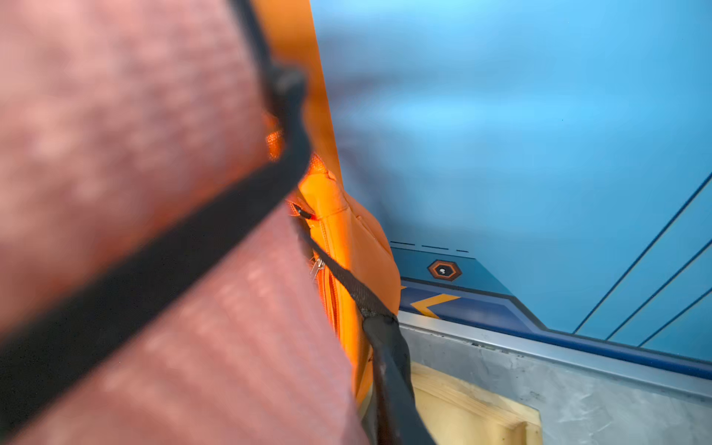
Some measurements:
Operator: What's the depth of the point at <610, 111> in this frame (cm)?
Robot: 19.9 centimetres
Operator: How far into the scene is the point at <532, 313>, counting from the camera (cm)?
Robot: 37.2 centimetres
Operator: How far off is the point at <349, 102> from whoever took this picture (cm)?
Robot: 25.4 centimetres
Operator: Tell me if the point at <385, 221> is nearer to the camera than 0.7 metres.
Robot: Yes
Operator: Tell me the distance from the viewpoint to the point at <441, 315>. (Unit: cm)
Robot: 44.4 centimetres
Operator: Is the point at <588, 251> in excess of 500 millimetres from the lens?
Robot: No
